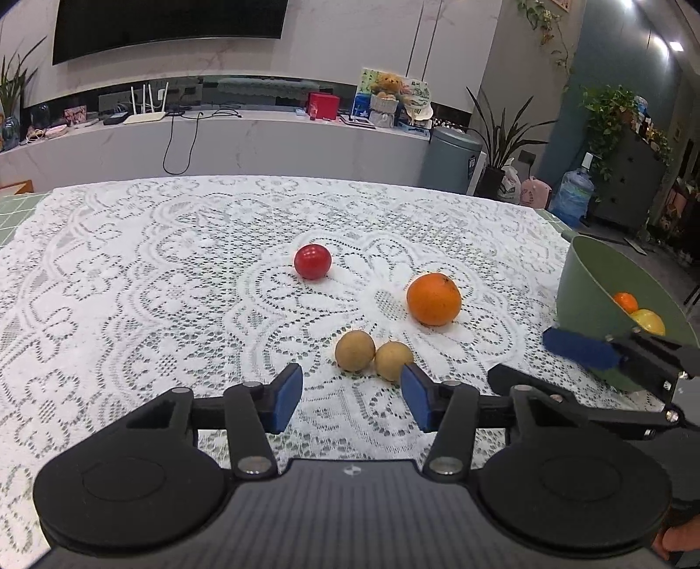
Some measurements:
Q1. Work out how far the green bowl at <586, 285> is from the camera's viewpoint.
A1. ~22.8 centimetres

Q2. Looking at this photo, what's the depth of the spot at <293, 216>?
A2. ~37.0 centimetres

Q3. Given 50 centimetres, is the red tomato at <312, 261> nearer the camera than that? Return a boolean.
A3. True

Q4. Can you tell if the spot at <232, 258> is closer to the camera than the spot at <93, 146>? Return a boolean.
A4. True

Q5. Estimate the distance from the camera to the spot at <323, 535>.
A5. ~4.1 centimetres

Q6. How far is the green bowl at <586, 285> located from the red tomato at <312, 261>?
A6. ~24.0 centimetres

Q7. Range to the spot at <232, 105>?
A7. ~139.3 centimetres

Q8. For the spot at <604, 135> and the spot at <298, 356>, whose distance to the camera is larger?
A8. The spot at <604, 135>

